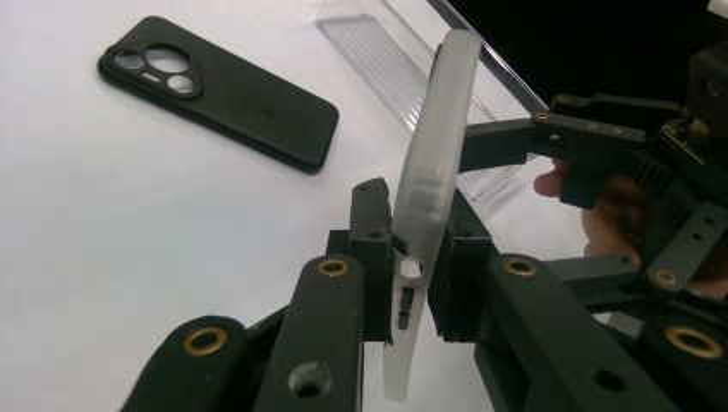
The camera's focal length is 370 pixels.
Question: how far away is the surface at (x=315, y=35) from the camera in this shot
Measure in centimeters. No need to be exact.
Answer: 38 cm from the camera.

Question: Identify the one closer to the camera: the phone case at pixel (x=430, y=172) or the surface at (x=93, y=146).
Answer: The phone case at pixel (x=430, y=172), it seems.

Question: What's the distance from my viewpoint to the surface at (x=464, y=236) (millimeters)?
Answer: Close to 79 mm.

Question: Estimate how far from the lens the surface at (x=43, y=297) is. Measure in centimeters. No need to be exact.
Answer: About 18 cm from the camera.

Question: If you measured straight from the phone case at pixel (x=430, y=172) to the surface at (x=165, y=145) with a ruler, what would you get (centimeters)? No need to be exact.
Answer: That's roughly 22 cm.

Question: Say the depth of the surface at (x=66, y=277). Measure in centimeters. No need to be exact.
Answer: 18 cm, roughly.

